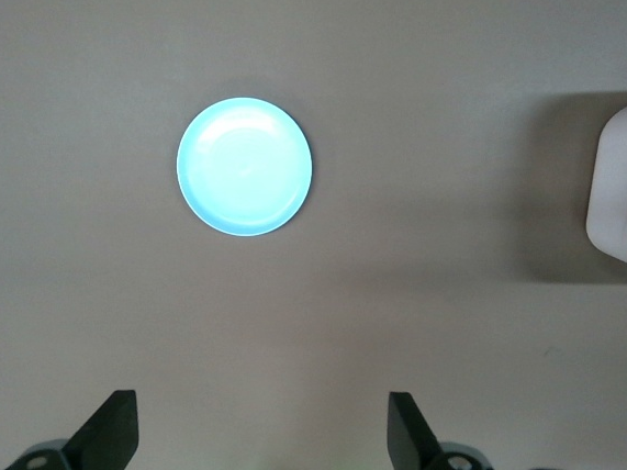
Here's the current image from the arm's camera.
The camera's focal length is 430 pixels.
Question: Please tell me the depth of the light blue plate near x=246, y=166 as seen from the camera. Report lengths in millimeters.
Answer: 589

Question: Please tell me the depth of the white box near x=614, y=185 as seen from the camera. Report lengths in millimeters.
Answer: 506

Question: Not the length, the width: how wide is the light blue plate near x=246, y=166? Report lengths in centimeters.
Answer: 18.5

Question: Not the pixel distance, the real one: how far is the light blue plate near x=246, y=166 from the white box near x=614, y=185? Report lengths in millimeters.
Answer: 459

